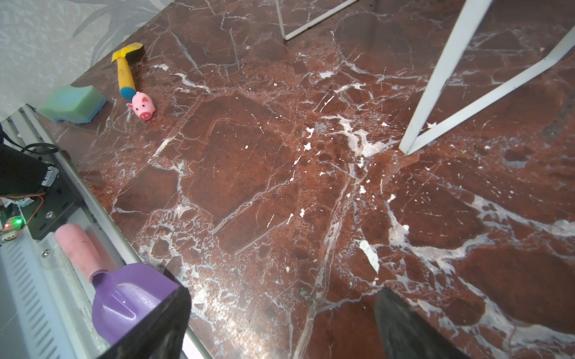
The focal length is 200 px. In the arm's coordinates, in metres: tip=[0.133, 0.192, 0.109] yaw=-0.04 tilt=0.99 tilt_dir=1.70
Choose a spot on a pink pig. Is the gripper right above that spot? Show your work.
Pink pig: pixel (142, 106)
Where the gripper would land: (305, 297)
Offset right in the picture ≈ -0.251 m
Offset up in the picture ≈ 0.262 m
Picture right, in the arm's axes = (cos(yaw), sin(yaw)) = (cos(-0.04), sin(-0.04)) = (0.999, -0.040)
Picture up, in the arm's axes = (-sin(yaw), cos(yaw)) = (0.040, 0.999)
Move = offset right × picture right + offset up × picture up = -0.251 × (0.999, -0.040) + 0.262 × (0.040, 0.999) = (-0.240, 0.272) m
New position = tip + move = (0.133, 0.192) + (-0.240, 0.272) = (-0.107, 0.464) m
Distance to move = √((-0.240)² + 0.272²) = 0.363 m
Lined up (within 0.02 m)? 0.363 ≥ 0.02, so no
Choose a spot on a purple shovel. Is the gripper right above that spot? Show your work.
Purple shovel: pixel (134, 288)
Where the gripper would land: (305, 297)
Offset right in the picture ≈ -0.163 m
Offset up in the picture ≈ 0.007 m
Picture right, in the arm's axes = (cos(yaw), sin(yaw)) = (cos(-0.04), sin(-0.04)) = (0.999, -0.040)
Picture up, in the arm's axes = (-sin(yaw), cos(yaw)) = (0.040, 0.999)
Move = offset right × picture right + offset up × picture up = -0.163 × (0.999, -0.040) + 0.007 × (0.040, 0.999) = (-0.163, 0.014) m
New position = tip + move = (0.133, 0.192) + (-0.163, 0.014) = (-0.030, 0.206) m
Distance to move = √((-0.163)² + 0.014²) = 0.164 m
Lined up (within 0.02 m)? 0.164 ≥ 0.02, so no
